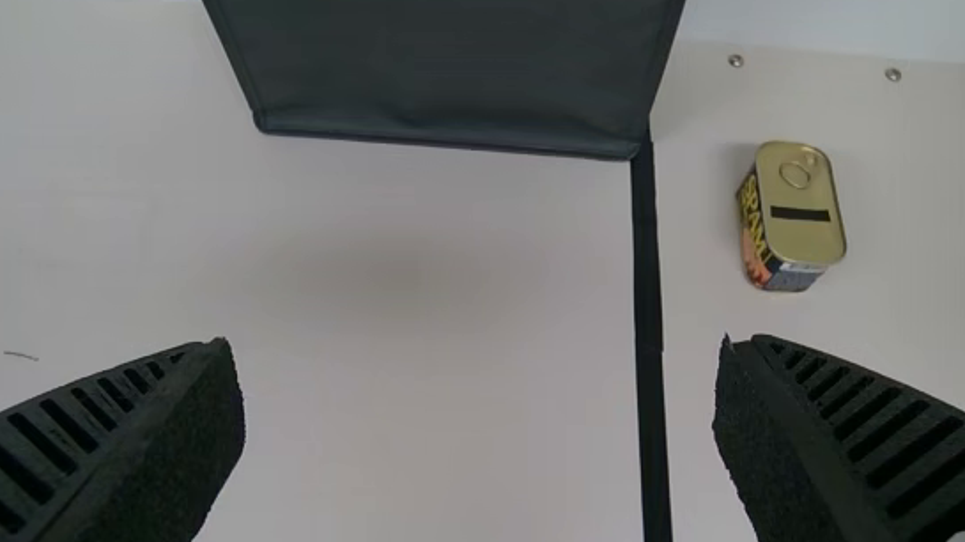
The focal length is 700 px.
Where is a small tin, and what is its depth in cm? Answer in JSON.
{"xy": [794, 238], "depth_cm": 46.3}
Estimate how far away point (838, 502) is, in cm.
7.6
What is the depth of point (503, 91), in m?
0.48
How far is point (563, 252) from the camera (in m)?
0.50
